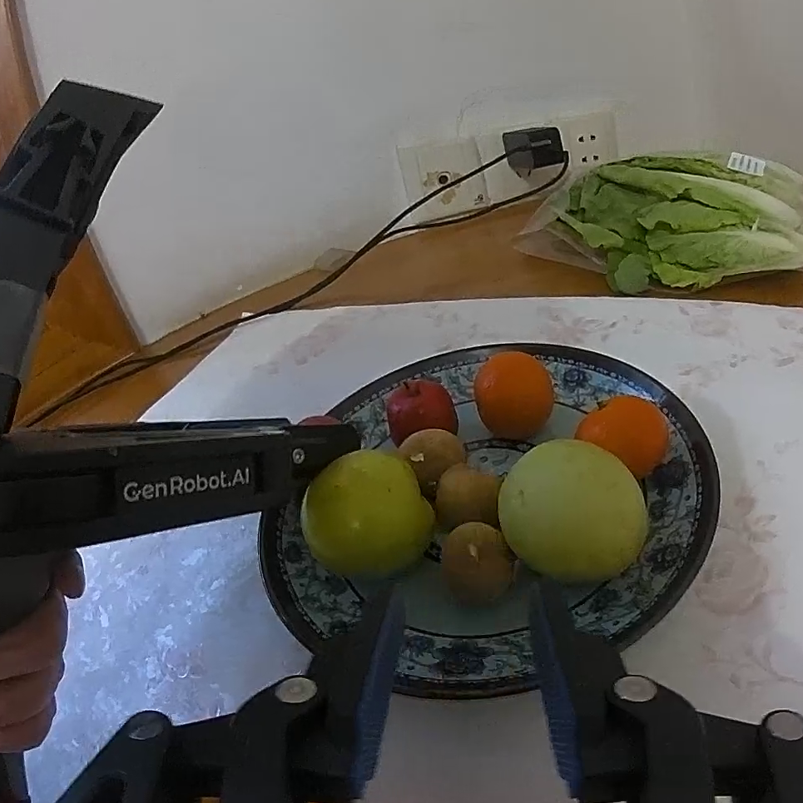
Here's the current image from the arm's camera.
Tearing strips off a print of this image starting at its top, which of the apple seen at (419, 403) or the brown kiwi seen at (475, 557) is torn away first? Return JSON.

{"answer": "the apple"}

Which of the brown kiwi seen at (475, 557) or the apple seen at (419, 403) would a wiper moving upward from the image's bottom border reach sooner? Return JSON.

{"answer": "the brown kiwi"}

